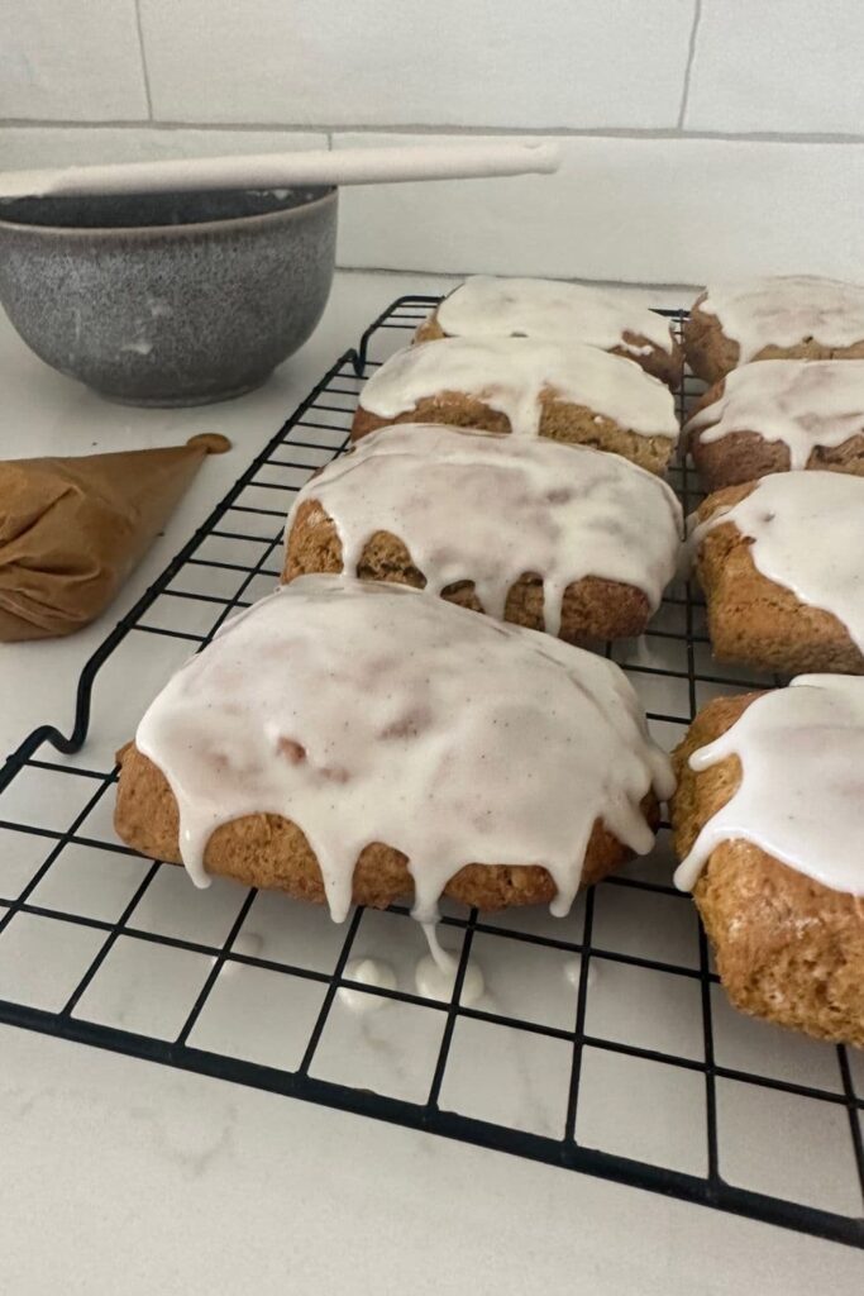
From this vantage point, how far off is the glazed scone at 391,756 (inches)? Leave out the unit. 14.4
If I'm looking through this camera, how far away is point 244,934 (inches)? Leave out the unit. 14.7
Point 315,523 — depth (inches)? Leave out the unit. 18.6
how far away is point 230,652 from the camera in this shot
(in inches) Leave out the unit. 15.4
